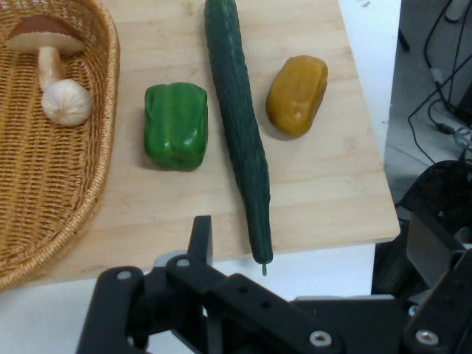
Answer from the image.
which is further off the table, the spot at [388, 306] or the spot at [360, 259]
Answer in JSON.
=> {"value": "spot at [388, 306]"}
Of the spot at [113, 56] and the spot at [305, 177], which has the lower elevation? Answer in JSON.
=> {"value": "spot at [305, 177]"}
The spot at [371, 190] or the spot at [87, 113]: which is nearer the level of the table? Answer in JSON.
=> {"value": "spot at [371, 190]"}
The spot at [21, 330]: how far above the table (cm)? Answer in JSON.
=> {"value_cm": 0}
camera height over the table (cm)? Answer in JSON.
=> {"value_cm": 45}
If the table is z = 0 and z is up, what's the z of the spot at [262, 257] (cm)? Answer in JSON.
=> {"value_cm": 4}
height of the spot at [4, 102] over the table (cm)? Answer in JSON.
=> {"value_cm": 2}
